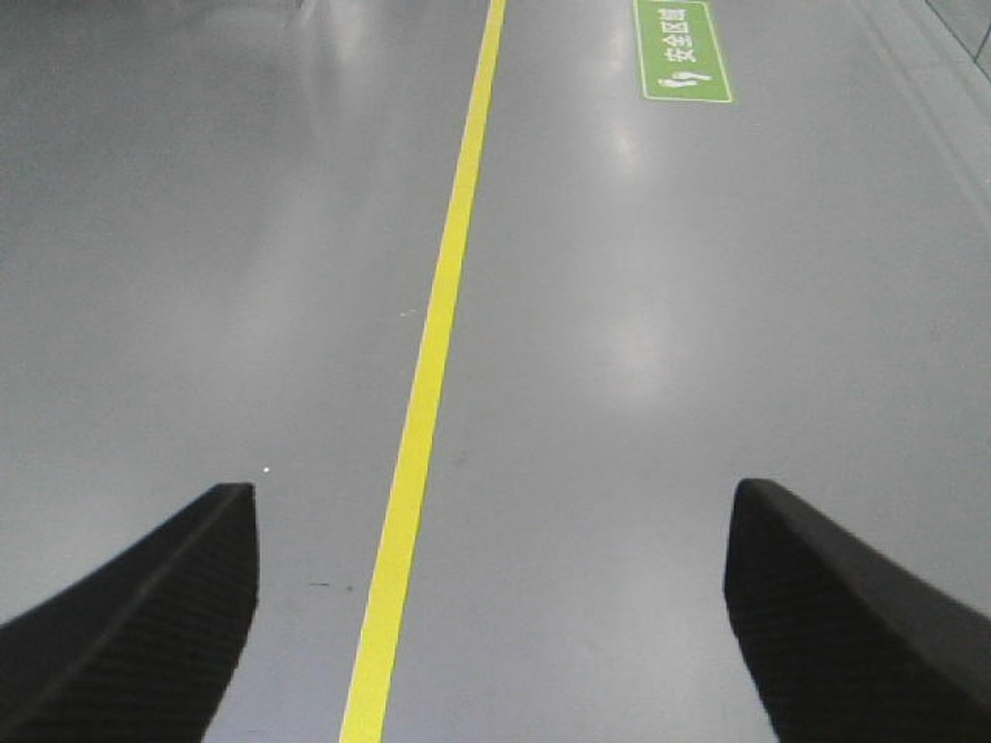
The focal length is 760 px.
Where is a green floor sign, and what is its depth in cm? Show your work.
Location: (683, 68)
Opposite edges: (641, 55), (718, 47)
Size in the image = sqrt((718 - 641)**2 + (55 - 47)**2) = 77 px
True size ~ 27.1 cm
Distance = focal length * true size / size in the image = 760 * 27.1 / 77 = 267.5 cm
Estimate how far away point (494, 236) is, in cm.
180.8
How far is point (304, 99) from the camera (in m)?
2.245
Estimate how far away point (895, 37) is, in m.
2.674
